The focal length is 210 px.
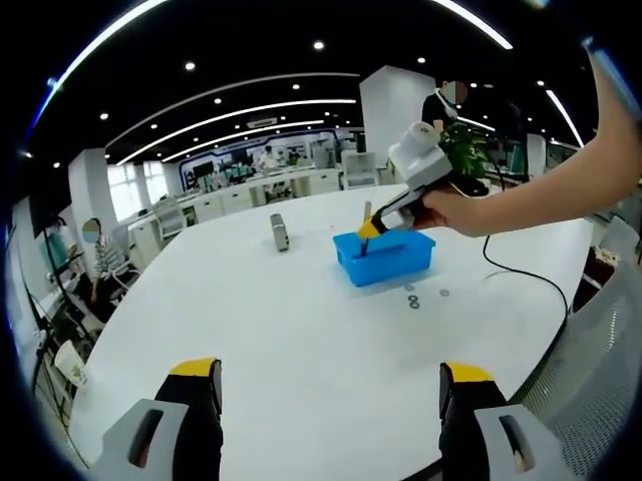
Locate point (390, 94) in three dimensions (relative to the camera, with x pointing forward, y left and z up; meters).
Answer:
(2.401, -0.878, 2.535)

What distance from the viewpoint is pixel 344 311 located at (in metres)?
0.30

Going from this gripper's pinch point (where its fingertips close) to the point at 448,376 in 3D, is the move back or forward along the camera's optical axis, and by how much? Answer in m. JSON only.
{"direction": "back", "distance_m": 0.038}

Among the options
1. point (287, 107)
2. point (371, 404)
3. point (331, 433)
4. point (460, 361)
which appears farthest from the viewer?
point (287, 107)

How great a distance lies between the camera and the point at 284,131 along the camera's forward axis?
4.59 metres

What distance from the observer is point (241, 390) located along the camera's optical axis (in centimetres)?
19.2

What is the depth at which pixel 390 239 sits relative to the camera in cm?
44.7

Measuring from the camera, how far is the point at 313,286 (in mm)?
365

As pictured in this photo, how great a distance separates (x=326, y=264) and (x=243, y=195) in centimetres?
240.5

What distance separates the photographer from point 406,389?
18.0 centimetres

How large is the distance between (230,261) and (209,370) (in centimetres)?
46.4

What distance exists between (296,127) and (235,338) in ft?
18.47

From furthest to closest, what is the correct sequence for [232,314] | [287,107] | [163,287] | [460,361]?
[287,107], [163,287], [232,314], [460,361]

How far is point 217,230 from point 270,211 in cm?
25.6

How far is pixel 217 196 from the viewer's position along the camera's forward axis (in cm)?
229.3

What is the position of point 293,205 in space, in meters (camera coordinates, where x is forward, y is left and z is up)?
(0.943, 0.183, 0.254)

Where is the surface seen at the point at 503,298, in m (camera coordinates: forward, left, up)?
(0.264, -0.282, -0.062)

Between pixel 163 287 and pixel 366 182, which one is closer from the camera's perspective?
pixel 163 287

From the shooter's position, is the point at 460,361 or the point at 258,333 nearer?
the point at 460,361

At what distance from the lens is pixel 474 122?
3754 mm

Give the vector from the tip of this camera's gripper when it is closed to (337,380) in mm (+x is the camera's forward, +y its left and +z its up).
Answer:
(87, -1, -70)

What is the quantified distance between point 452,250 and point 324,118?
5.51 meters

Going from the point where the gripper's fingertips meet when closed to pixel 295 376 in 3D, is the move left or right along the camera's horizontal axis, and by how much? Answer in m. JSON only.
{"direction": "left", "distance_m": 0.046}

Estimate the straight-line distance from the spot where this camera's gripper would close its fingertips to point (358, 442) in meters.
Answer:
0.11

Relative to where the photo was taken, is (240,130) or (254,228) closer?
(254,228)

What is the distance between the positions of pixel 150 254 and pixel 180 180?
3.98 m

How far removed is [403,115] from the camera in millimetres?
2411
